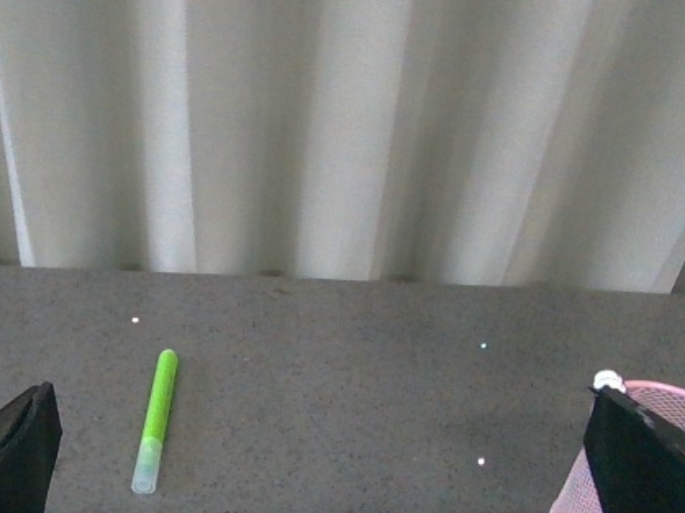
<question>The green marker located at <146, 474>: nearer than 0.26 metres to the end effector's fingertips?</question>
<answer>No</answer>
